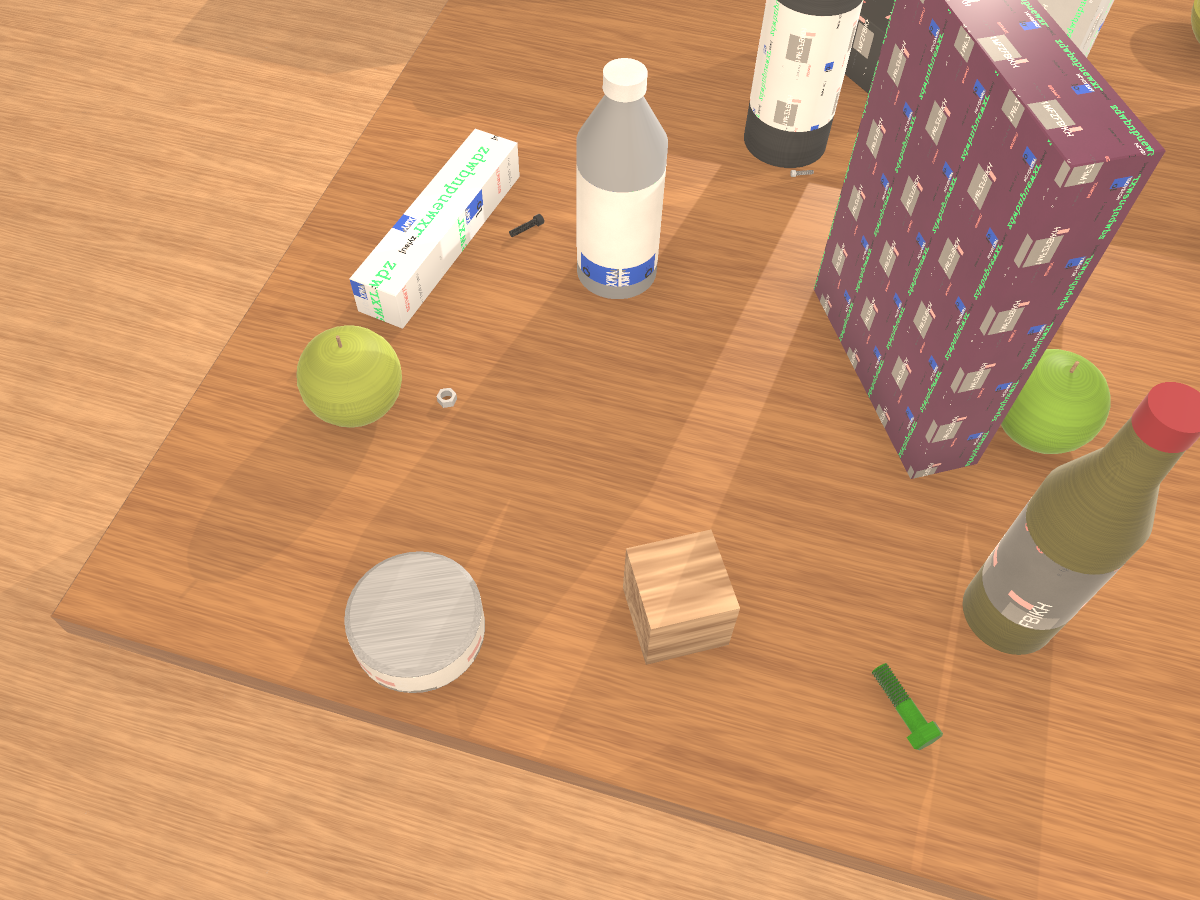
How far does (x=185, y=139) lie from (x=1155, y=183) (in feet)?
5.95

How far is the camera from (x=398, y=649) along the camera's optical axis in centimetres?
61.2

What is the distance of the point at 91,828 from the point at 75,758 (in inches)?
4.01

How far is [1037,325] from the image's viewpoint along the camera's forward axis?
60.0cm

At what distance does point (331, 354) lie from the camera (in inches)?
27.42

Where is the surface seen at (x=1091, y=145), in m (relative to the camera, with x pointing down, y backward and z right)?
(-0.150, -0.498, 0.242)

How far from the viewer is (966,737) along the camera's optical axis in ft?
2.04

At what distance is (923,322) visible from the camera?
0.66 metres

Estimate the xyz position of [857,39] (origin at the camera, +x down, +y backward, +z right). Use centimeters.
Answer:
(-38.6, -94.9, 24.2)

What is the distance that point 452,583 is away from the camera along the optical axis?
63.7cm

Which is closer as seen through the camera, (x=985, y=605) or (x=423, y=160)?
(x=985, y=605)

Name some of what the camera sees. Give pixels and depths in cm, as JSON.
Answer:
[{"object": "nut", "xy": [446, 393], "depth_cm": 75.9}]

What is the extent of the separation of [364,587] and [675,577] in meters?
0.20

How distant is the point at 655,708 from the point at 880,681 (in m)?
0.14

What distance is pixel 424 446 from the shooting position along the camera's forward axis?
2.415 feet

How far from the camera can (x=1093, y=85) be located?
52.4cm

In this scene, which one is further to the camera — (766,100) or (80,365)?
(80,365)
